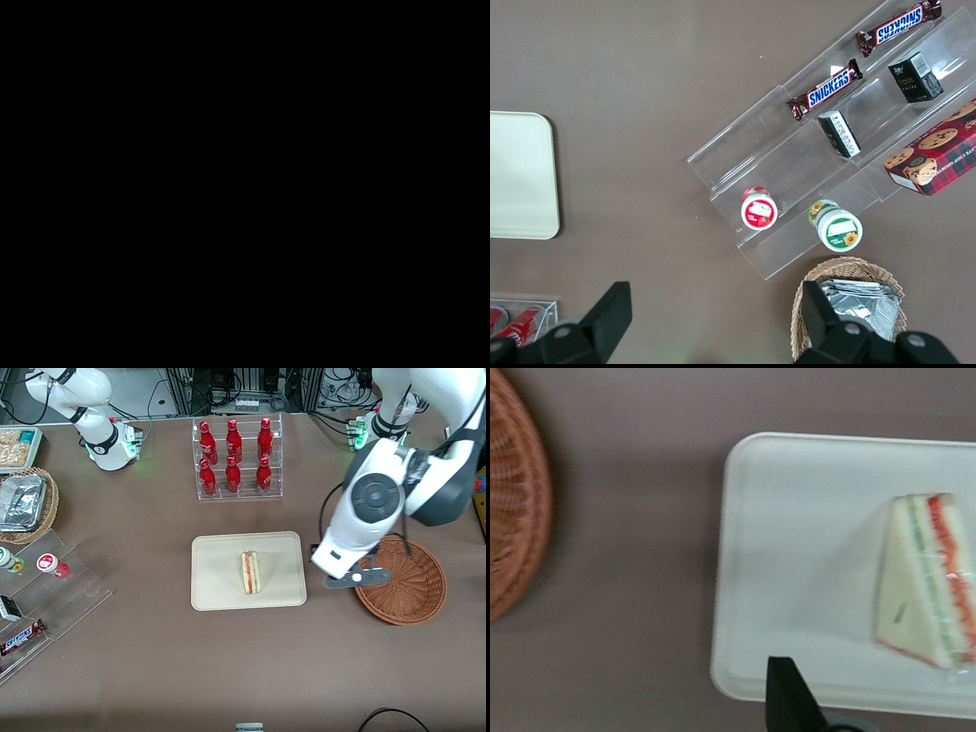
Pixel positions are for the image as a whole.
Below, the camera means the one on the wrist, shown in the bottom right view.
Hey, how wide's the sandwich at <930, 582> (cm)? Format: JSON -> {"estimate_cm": 8.6}
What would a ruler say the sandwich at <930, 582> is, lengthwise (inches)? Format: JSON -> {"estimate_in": 5.7}
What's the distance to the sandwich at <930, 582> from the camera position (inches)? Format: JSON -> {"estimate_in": 15.4}
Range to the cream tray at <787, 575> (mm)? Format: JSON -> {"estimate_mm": 465}
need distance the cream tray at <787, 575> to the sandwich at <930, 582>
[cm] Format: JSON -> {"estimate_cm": 12.1}
